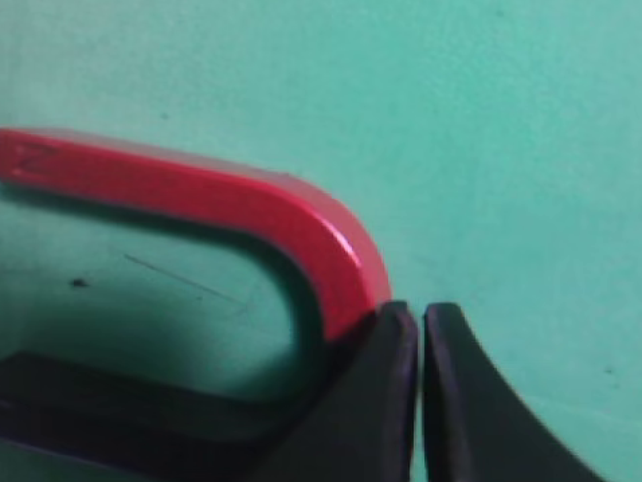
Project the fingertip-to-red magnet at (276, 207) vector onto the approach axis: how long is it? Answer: about 0.012 m
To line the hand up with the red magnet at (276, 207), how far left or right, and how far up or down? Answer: left by 0.026 m, up by 0.011 m
